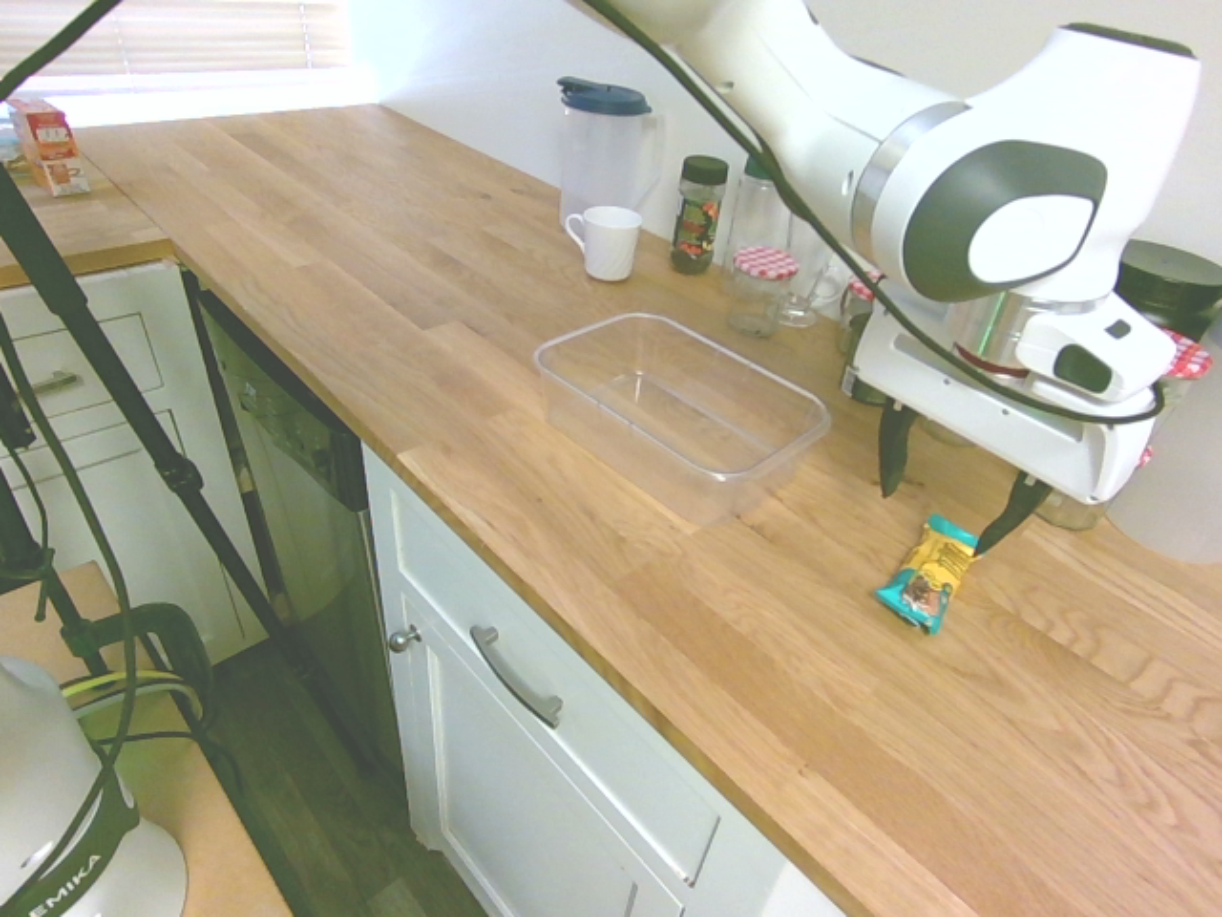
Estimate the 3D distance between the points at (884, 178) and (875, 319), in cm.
18.3
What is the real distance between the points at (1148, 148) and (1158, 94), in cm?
2.5
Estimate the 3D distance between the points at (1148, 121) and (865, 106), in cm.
13.4
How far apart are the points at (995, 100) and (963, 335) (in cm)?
14.7
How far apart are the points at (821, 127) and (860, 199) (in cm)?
6.0
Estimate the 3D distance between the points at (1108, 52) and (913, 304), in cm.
18.9
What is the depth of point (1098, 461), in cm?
45.5
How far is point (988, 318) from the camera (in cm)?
45.1
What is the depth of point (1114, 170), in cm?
37.7
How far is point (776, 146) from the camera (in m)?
0.442
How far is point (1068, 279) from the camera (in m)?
0.420
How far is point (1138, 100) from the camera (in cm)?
36.0
